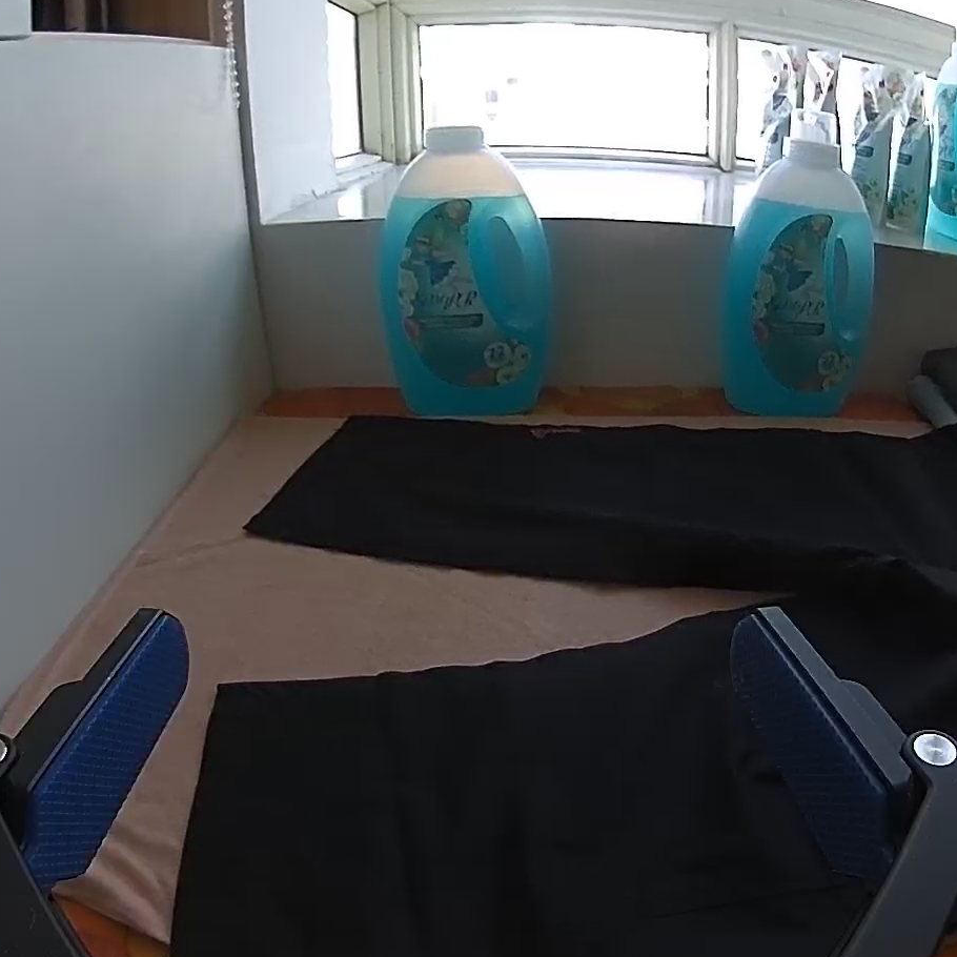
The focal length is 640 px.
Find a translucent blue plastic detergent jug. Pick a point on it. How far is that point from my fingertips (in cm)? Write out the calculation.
Where the fingertips would meet: at (463, 587), depth ≈ 13.1 cm
Translucent blue plastic detergent jug: at (463, 249), depth ≈ 48.8 cm
Ahead = object depth − fingertip depth = 48.8 − 13.1 = 35.7 cm
Right of the fingertips ≈ -0.1 cm
Down from the fingertips ≈ -16.7 cm
Total distance = √(ahead² + right² + down²) = √(35.7² + (-0.1)² + (-16.7)²) = 39.4 cm
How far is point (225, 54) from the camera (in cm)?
46.7
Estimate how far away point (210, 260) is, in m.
0.50
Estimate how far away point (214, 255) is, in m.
0.51
